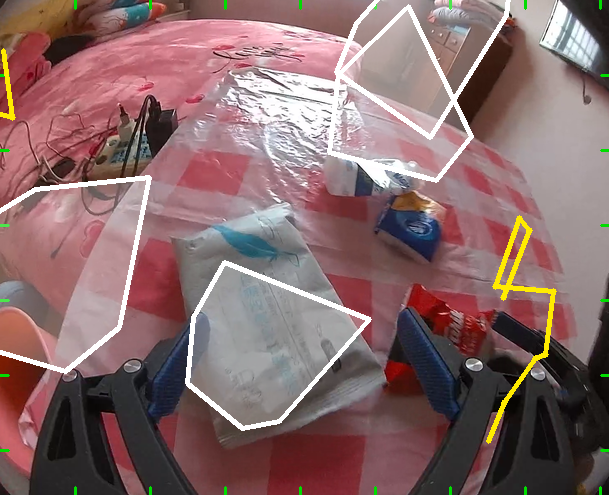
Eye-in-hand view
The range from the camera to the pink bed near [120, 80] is 49.3 cm.
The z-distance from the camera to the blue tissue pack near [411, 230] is 20.1 cm.
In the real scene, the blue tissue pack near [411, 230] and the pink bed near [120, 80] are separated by 86.4 cm, point to point.
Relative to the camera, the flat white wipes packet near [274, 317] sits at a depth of 12.9 cm.
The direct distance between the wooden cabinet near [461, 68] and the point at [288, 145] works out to 150.4 cm.
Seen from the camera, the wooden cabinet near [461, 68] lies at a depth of 98.7 cm.
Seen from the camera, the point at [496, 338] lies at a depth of 17.6 cm.
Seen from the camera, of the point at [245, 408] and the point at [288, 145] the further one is the point at [288, 145].
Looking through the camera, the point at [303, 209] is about 20.9 cm away.
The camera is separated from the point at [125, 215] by 17.0 cm.
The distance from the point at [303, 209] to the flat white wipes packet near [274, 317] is 10.6 cm.
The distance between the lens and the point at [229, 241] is 14.3 cm.
